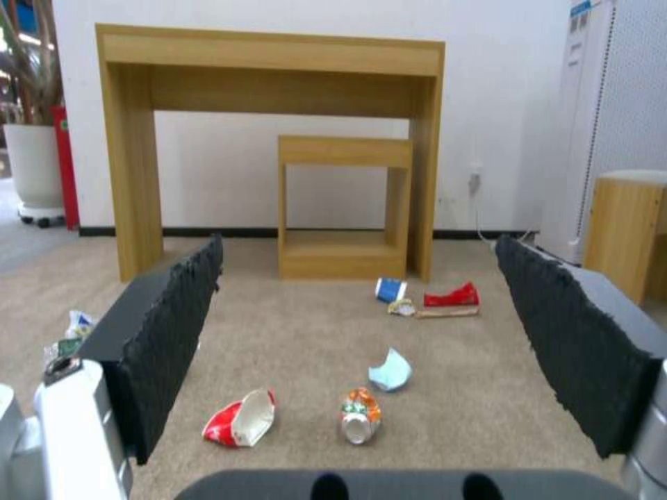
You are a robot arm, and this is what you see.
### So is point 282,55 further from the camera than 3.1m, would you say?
Nope

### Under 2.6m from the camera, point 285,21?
Yep

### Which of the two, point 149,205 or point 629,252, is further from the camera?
Point 149,205

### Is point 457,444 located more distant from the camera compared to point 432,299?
Nope

